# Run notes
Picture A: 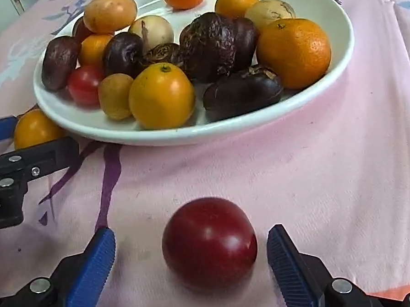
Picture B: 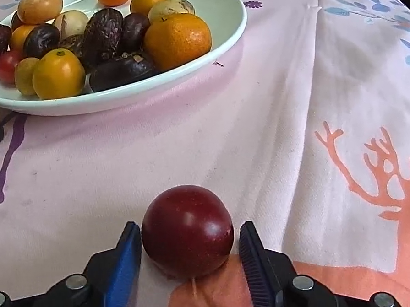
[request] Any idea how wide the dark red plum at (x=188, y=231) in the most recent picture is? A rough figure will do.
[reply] 4 centimeters.
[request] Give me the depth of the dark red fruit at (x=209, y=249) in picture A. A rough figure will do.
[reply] 10 centimeters.
